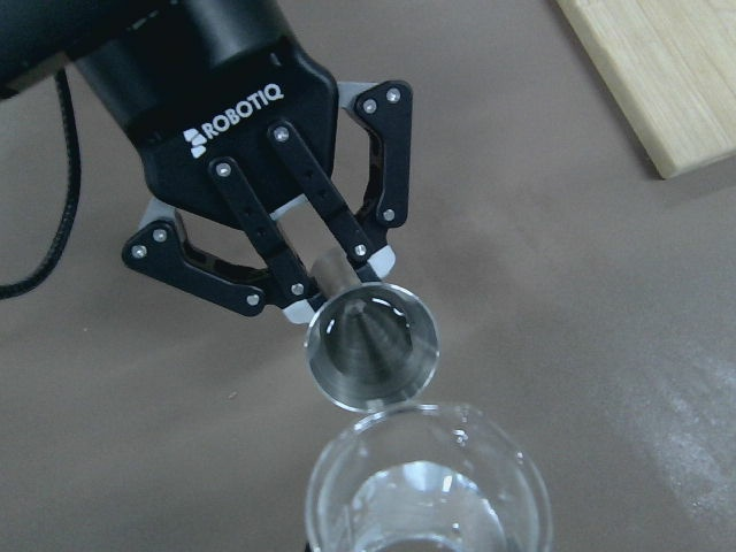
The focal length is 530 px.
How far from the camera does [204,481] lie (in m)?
0.316

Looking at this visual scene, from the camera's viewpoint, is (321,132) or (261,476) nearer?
(321,132)

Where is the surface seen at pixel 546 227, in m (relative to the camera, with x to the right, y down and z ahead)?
(0.117, -0.031, 0.351)

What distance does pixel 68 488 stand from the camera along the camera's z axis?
319 millimetres

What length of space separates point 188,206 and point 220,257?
0.155 m

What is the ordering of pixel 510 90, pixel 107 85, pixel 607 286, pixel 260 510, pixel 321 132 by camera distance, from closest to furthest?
1. pixel 107 85
2. pixel 321 132
3. pixel 260 510
4. pixel 607 286
5. pixel 510 90

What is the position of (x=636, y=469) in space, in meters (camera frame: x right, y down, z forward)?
(0.154, 0.113, 0.306)

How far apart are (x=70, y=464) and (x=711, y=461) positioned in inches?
14.94

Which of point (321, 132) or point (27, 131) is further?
point (27, 131)

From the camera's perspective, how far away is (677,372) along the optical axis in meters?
0.320

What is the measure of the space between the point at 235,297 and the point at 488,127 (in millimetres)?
239

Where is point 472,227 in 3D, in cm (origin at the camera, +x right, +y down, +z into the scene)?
(6.8, -3.1, 35.4)

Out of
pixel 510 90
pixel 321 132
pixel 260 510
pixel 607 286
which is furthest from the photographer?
pixel 510 90

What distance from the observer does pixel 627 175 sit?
14.12 inches

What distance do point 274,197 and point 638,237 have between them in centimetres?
25.2

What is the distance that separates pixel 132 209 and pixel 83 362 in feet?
0.353

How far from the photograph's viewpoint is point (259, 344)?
0.338 m

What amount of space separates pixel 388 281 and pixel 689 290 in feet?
0.622

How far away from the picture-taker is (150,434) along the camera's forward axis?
0.326 m

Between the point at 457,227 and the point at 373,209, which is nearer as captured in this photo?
the point at 373,209

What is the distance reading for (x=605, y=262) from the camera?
13.47 inches

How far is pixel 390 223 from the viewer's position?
0.223 metres

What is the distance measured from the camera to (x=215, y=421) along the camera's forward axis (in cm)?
32.6
